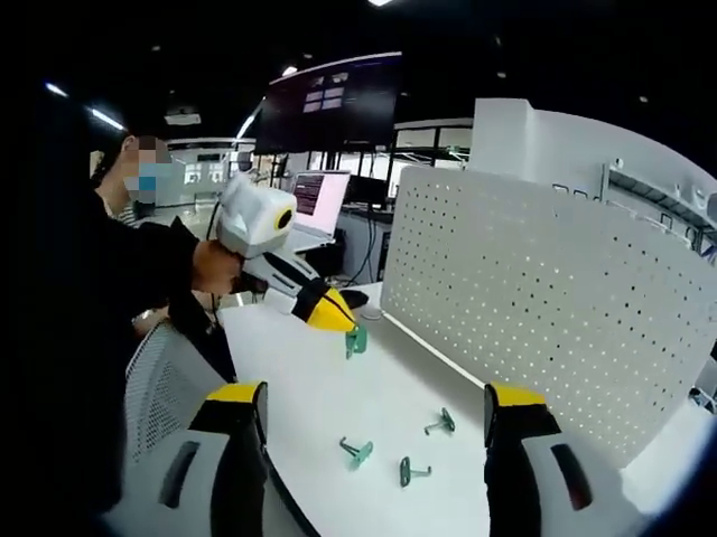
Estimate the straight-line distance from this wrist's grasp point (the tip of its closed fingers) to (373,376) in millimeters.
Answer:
297

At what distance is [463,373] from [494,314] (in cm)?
14.1

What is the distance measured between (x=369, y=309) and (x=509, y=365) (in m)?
0.381

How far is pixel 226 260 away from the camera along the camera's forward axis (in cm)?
21.1

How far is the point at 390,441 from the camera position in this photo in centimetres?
27.0

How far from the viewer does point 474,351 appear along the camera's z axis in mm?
397

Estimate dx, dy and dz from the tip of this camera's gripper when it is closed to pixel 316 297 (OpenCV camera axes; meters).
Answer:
(-0.067, -0.032, 0.108)

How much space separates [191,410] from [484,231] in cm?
48.9

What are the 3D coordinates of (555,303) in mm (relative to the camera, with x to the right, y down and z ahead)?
(271, 43, 272)

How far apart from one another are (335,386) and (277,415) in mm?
113

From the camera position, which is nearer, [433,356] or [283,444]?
[283,444]

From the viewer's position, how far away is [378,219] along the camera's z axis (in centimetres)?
250.2

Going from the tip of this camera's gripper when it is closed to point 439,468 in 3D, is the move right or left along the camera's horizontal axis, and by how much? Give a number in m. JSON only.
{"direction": "right", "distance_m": 0.080}

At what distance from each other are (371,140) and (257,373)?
62.9 cm

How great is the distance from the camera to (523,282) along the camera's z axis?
0.314 m

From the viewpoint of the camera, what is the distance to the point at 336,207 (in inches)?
29.98

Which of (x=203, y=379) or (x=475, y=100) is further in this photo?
(x=475, y=100)

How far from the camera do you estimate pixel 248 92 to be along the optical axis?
8.765 feet

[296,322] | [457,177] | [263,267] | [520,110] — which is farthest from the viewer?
[520,110]

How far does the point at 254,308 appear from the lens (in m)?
0.543

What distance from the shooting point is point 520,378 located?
0.319 metres

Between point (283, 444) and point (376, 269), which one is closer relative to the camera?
point (283, 444)

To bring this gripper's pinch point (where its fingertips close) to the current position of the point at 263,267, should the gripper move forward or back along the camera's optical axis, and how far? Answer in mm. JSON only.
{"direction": "forward", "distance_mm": 92}

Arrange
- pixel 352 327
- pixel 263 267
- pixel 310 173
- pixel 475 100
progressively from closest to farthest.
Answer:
pixel 263 267
pixel 352 327
pixel 310 173
pixel 475 100

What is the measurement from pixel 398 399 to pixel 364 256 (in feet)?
7.365

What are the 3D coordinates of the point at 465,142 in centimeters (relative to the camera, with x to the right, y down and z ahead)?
(149.6, -210.4, 315.3)

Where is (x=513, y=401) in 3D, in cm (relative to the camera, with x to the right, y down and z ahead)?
(6.1, 5.4, 7.8)
